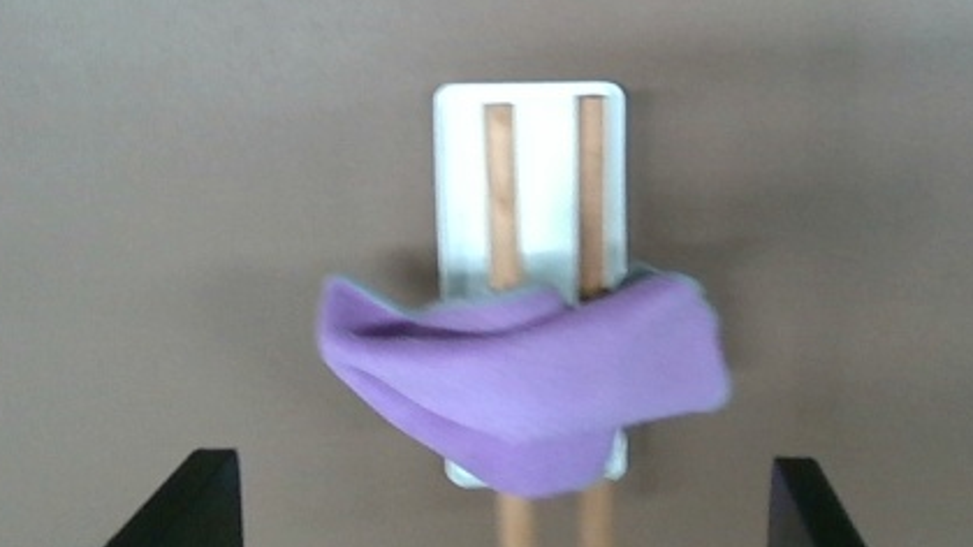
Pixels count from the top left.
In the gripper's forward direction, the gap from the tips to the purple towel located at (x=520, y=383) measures 0.217 metres.
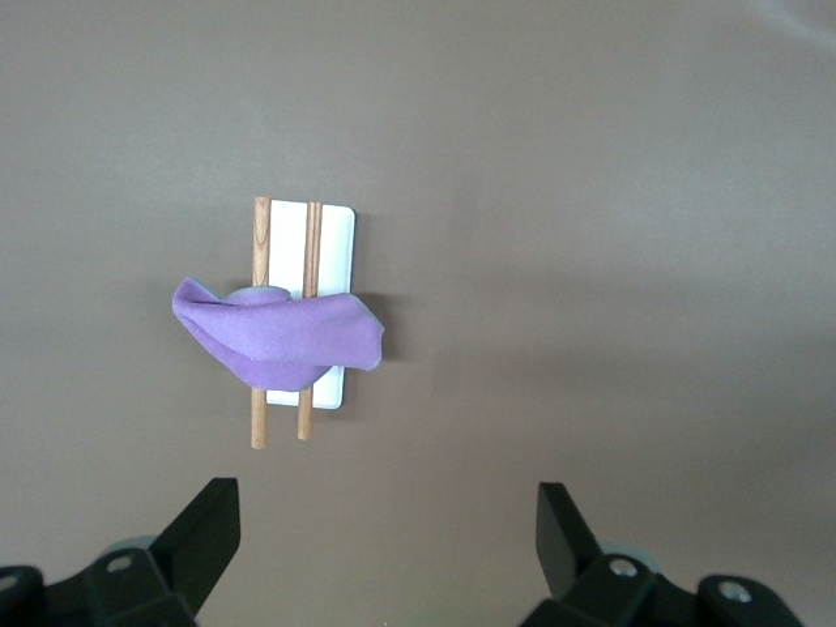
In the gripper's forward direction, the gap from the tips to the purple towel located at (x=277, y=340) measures 0.299 metres.
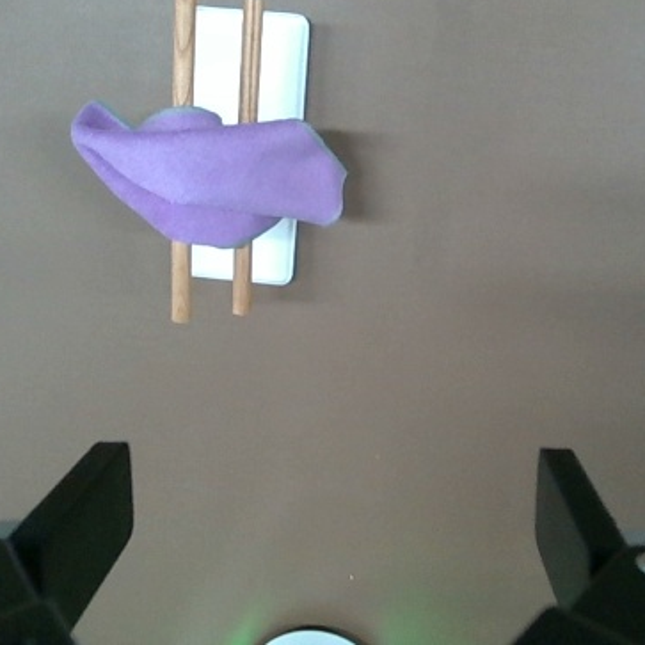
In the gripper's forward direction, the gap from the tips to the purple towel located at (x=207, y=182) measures 0.325 metres.
